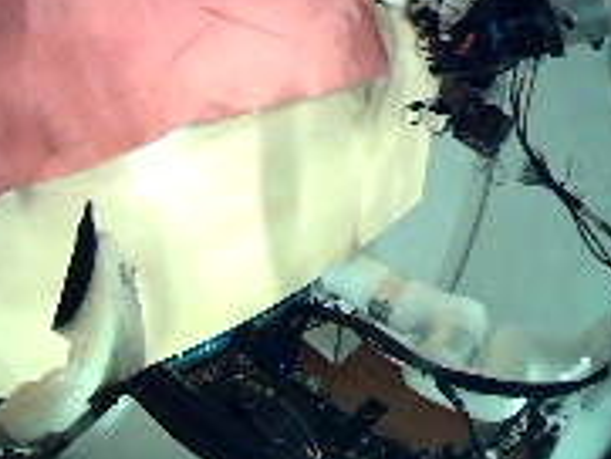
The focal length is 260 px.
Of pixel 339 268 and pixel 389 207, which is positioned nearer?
pixel 339 268

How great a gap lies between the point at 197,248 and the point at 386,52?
1.331 feet

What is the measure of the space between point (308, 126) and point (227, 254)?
180 millimetres

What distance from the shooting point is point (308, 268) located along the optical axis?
0.43 meters

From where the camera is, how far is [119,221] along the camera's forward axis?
184 millimetres

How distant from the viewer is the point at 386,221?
0.59 metres

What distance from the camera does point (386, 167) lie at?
49.2 centimetres

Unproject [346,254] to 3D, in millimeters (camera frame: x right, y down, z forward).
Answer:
(77, 49, 503)

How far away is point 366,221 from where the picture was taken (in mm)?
510

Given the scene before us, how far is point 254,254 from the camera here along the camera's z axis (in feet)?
1.05

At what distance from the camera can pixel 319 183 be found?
353 mm

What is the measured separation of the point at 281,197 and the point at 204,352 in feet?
1.00

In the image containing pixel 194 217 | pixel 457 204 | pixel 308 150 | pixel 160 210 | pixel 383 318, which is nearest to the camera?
pixel 160 210

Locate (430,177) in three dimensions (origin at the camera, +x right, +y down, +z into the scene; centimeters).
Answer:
(57.9, -20.7, 112.7)

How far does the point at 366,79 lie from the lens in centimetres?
33.6

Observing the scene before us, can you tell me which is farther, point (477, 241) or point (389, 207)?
point (477, 241)

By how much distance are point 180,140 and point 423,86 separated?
563 millimetres

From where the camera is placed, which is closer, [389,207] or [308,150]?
[308,150]

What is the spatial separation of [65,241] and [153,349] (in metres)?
0.18

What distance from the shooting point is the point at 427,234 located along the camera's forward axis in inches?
49.80

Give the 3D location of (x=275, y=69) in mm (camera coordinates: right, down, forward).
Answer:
(-25, -147, 205)

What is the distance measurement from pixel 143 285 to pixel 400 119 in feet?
1.65

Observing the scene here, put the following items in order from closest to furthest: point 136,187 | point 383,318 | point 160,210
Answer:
point 136,187, point 160,210, point 383,318
